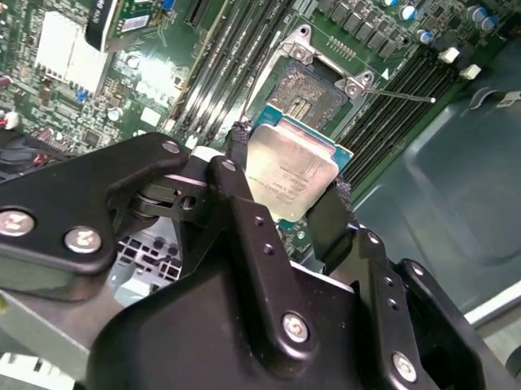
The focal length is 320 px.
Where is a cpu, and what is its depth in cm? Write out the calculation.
Pixel: (291, 166)
Edge pixels: (249, 138), (322, 193)
Size in pixels = sqrt((322 - 249)**2 + (193 - 138)**2) = 91 px
Real size ~ 4.3 cm
Distance = focal length * real size / size in pixels = 320 * 4.3 / 91 = 15.1 cm
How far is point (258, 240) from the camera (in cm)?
7.9
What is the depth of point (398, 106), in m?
0.24
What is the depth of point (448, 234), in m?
0.18
